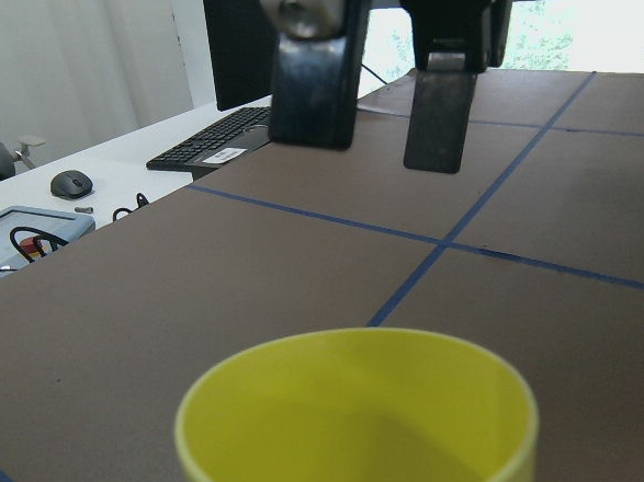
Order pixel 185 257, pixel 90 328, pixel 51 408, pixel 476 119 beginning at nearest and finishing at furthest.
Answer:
1. pixel 51 408
2. pixel 90 328
3. pixel 185 257
4. pixel 476 119

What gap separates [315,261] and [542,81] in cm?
78.2

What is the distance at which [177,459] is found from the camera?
1.065ft

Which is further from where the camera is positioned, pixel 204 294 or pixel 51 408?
pixel 204 294

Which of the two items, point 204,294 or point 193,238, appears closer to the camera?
point 204,294

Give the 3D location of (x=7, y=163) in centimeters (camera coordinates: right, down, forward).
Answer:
(-125.7, -30.9, 202.3)

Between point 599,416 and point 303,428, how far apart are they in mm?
260

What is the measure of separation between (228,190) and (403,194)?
24.3 centimetres

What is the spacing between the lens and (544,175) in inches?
25.61

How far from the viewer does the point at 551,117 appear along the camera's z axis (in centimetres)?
84.6

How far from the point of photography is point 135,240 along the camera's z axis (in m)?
0.61

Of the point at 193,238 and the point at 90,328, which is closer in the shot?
the point at 90,328

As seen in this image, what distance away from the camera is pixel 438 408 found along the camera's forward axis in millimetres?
140

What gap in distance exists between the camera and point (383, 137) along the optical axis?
0.84 meters

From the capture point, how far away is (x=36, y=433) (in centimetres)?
35.6

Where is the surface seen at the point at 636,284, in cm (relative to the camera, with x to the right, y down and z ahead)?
(27.0, 3.7, 43.7)

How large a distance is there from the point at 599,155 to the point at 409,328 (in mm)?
449

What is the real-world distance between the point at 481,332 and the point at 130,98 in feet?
7.83

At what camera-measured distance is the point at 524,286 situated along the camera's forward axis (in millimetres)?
448

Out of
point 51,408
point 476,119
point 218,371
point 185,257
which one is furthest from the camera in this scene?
point 476,119

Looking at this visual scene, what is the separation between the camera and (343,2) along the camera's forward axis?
170 millimetres

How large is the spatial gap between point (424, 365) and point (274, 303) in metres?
0.33

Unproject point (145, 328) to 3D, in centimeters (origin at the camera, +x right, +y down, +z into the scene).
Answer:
(-15.7, 7.8, 45.2)
